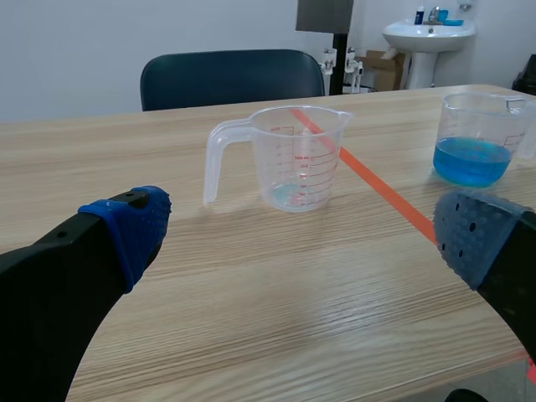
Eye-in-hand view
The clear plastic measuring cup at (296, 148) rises 8.6 centimetres from the table.
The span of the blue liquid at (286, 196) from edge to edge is 3.0 centimetres.
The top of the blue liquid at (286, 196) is 3.1 centimetres above the table.
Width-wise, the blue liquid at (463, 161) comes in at 5.0 centimetres.
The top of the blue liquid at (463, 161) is 5.1 centimetres above the table.
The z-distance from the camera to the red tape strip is 31.5 centimetres.
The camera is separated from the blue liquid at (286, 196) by 32.1 centimetres.
